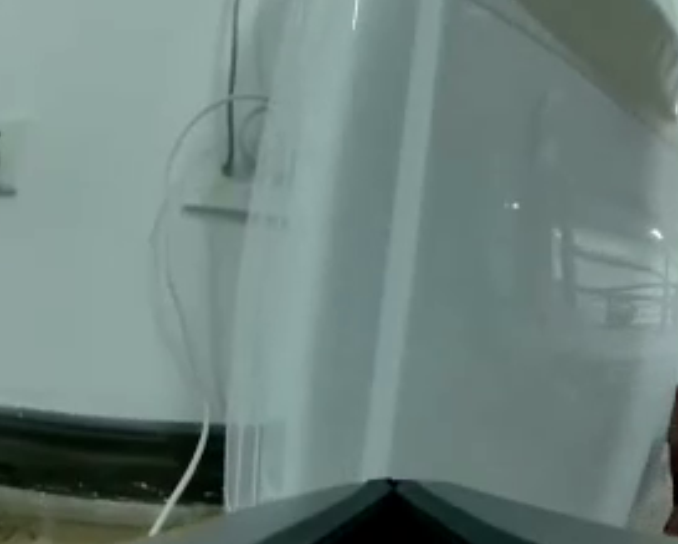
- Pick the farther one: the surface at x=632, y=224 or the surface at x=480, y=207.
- the surface at x=632, y=224
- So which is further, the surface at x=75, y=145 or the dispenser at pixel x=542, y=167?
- the surface at x=75, y=145
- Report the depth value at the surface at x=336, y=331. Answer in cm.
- 12.7 centimeters
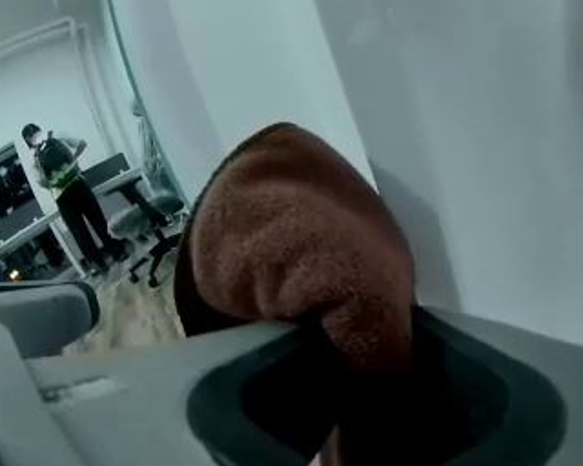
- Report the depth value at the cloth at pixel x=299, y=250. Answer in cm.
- 9.3 centimeters
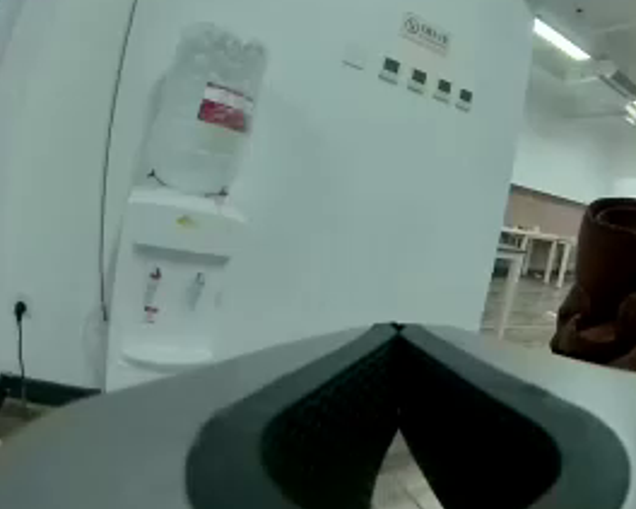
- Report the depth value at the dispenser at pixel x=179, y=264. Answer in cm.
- 94.3 centimeters
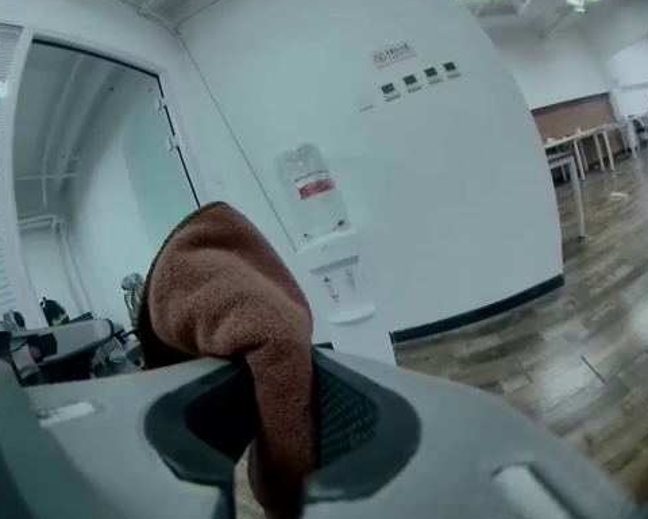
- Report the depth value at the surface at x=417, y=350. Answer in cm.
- 120.0 centimeters
